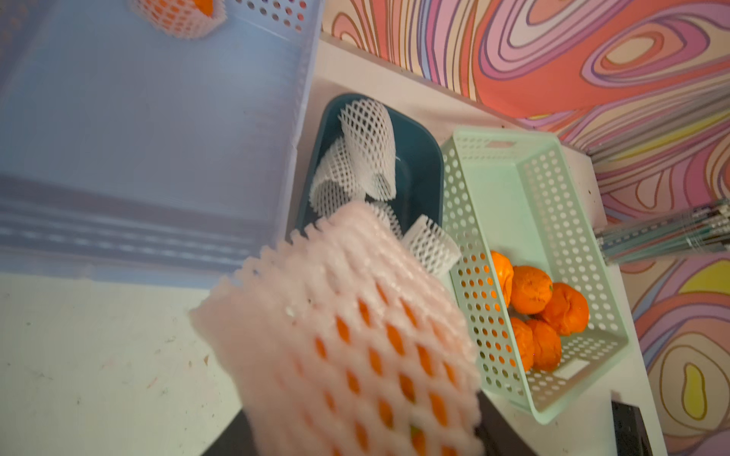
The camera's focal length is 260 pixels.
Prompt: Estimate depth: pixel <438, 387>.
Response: Pixel <438, 387> sits about 6.2 cm away.

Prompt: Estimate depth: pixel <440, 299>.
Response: Pixel <440, 299> sits about 7.2 cm away.

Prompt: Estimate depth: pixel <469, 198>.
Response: Pixel <469, 198> sits about 32.1 cm away.

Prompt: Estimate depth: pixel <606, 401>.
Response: Pixel <606, 401> sits about 44.8 cm away.

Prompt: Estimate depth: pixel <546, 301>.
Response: Pixel <546, 301> sits about 35.7 cm away.

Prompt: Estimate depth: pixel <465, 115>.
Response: Pixel <465, 115> sits about 48.5 cm away.

